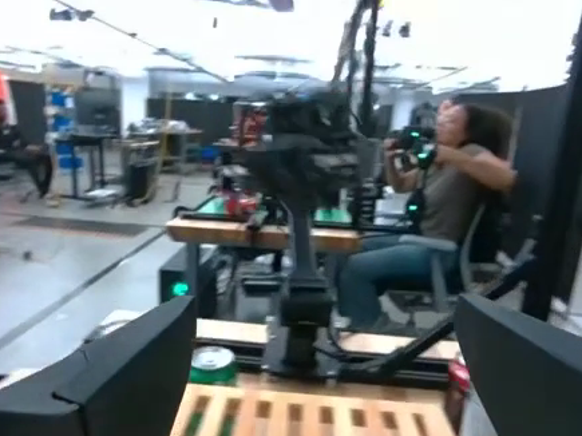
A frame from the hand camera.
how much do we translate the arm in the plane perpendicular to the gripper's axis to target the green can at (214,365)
Left by 10.3 centimetres, then down by 26.8 centimetres.
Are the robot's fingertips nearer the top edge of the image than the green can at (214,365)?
Yes.
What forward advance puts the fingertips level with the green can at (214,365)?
34.6 centimetres.
